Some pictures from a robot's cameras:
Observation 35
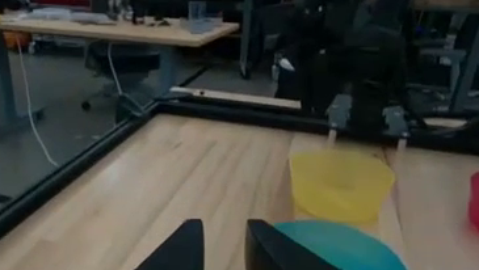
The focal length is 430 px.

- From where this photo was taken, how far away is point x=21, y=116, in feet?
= 10.8
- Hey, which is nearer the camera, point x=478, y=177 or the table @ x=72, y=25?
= point x=478, y=177
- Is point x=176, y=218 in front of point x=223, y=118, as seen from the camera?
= Yes.
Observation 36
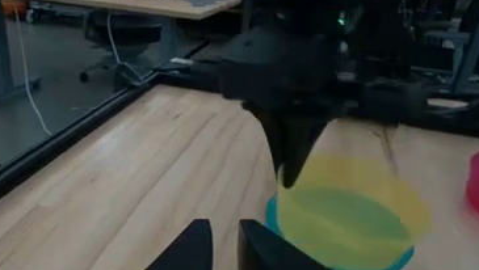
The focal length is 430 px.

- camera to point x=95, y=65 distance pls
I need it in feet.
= 12.9
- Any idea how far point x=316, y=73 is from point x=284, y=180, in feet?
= 0.3
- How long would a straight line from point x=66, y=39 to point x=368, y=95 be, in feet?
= 16.8
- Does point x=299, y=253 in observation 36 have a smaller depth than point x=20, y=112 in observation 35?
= Yes.
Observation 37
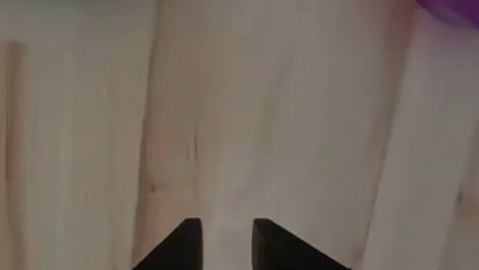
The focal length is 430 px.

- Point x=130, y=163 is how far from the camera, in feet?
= 0.8
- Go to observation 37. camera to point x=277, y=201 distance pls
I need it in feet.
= 0.8
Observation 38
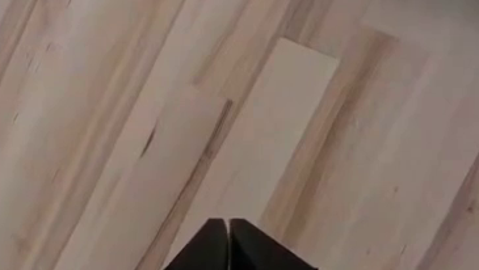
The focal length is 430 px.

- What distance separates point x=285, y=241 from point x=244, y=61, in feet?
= 0.4
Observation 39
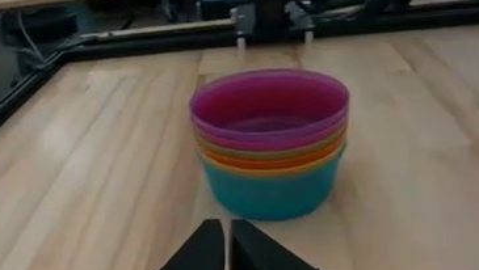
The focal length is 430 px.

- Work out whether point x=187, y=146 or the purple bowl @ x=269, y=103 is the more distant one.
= point x=187, y=146
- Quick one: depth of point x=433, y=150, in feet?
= 1.3
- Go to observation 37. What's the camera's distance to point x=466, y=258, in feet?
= 0.9
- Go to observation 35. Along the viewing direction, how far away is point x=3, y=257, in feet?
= 1.2
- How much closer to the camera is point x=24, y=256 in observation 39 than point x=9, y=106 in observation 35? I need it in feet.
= 9.5
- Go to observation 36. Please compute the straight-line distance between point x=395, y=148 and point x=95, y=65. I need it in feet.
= 12.2
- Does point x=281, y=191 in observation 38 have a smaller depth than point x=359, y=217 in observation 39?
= Yes.
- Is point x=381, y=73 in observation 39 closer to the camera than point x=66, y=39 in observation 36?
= Yes.
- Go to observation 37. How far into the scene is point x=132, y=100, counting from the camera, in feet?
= 0.8
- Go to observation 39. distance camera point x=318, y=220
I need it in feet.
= 1.1
